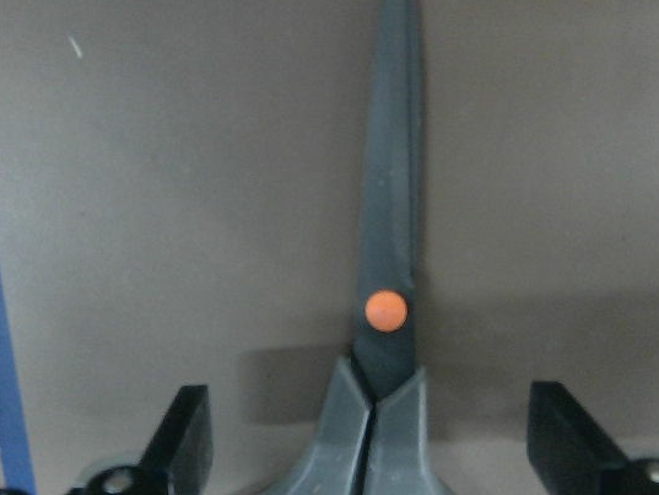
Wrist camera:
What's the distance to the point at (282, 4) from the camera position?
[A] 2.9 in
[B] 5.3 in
B
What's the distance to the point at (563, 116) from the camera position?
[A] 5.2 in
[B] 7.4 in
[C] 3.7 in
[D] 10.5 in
A
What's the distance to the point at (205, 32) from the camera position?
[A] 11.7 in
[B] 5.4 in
B
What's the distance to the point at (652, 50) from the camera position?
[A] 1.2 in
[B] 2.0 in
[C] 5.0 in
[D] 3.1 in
C
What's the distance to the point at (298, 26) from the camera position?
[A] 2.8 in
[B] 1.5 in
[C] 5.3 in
C
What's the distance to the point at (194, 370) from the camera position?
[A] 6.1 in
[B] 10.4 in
A
